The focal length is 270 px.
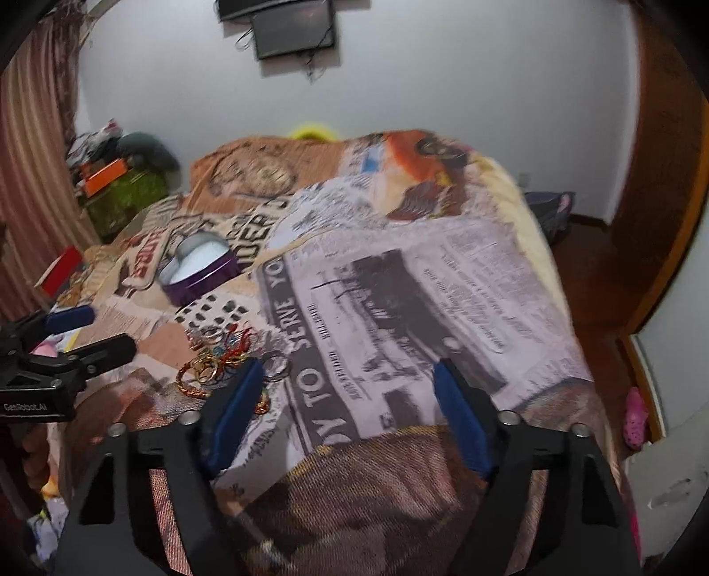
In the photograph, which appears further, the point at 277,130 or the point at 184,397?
the point at 277,130

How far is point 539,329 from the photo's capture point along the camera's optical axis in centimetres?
19.4

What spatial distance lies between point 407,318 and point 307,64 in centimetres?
140.6

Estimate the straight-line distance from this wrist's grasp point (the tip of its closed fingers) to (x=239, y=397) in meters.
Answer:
0.059

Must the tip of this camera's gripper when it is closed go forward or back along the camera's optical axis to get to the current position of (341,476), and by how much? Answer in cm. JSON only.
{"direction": "back", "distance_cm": 1.8}

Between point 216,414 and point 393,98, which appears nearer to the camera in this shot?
point 216,414

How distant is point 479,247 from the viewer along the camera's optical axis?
0.289 m

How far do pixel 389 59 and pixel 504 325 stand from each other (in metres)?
1.372

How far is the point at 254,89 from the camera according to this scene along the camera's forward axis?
1.089 meters

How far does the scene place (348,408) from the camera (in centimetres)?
14.0

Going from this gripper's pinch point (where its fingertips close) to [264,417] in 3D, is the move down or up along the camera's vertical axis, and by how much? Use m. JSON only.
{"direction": "down", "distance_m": 0.033}

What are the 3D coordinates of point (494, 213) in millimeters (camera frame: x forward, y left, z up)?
(430, -269, 144)

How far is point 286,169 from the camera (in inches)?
24.64

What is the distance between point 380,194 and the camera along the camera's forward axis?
43.5cm

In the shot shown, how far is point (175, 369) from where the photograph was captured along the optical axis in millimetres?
169

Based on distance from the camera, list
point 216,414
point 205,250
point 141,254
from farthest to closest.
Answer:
point 141,254, point 205,250, point 216,414

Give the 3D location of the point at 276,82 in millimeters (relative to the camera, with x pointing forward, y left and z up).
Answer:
(1065, 356, 1081)

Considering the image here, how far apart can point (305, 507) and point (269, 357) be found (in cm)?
10.3

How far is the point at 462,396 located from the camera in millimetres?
83

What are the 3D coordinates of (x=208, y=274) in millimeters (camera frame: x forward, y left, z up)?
(277, 153, 20)

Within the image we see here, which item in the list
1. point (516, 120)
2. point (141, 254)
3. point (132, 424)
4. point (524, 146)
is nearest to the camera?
point (132, 424)

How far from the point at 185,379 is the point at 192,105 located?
1686 millimetres

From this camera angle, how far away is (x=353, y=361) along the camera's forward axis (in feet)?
0.584

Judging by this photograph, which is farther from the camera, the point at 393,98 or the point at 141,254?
the point at 393,98

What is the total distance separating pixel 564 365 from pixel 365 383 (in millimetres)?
161

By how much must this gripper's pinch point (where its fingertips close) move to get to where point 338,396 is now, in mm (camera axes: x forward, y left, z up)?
(21, 5, -23)

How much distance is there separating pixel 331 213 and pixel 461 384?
0.291 meters
